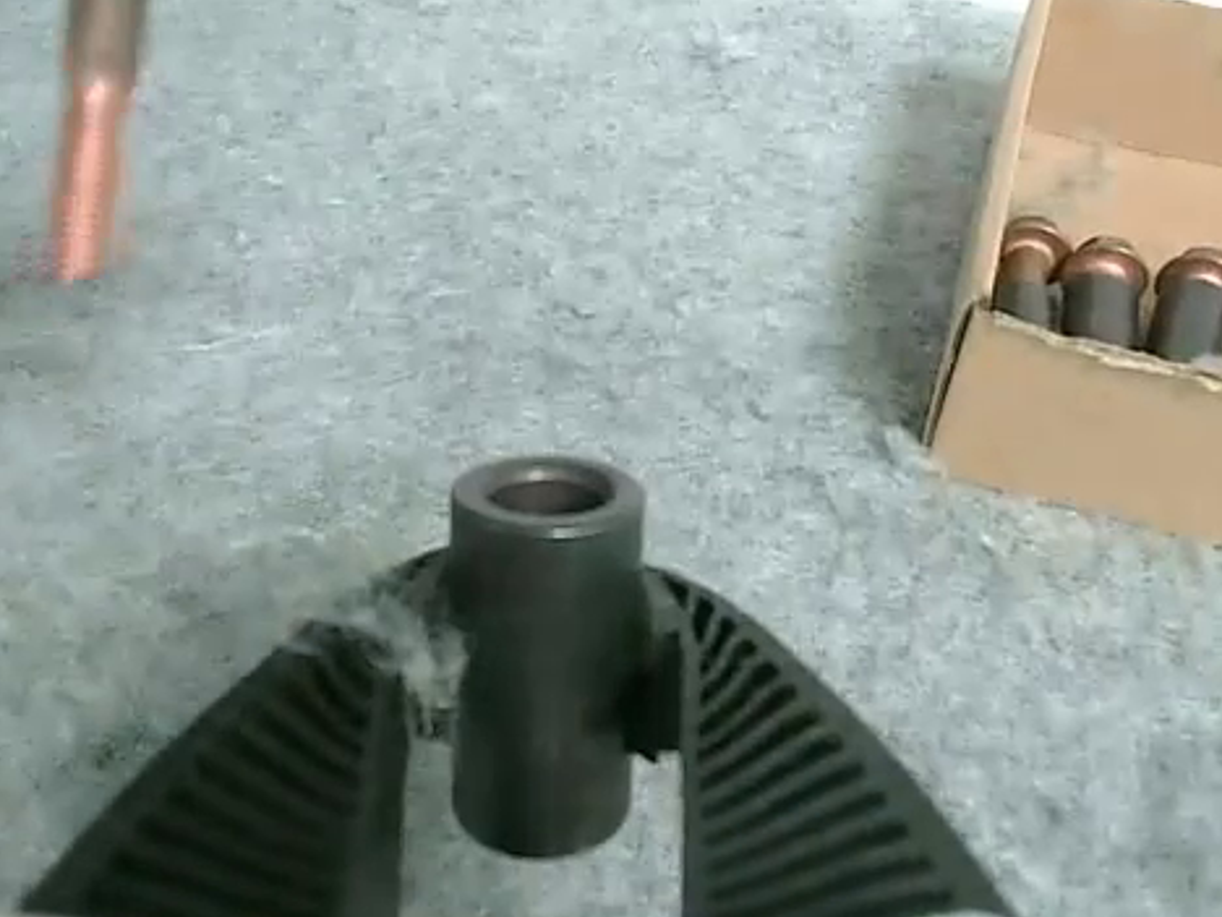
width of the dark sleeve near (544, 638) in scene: 1.8 cm
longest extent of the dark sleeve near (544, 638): 4.0 cm
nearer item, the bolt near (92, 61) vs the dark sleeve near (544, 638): the dark sleeve
